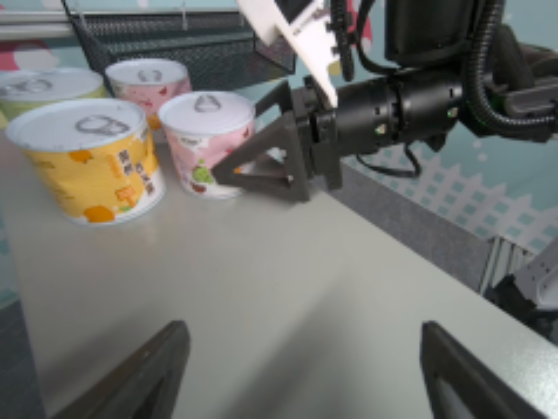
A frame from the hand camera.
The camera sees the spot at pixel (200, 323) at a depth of 6 inches.
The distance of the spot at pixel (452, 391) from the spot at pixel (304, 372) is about 3 inches.
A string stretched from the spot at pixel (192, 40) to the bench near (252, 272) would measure 21 inches.
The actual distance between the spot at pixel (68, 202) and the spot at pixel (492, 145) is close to 33 inches.
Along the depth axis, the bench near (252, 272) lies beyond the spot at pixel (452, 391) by 4 inches.
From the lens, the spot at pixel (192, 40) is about 20 inches away.
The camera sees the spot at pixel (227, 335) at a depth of 5 inches.
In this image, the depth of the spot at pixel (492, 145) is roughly 22 inches.
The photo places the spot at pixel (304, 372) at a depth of 5 inches.
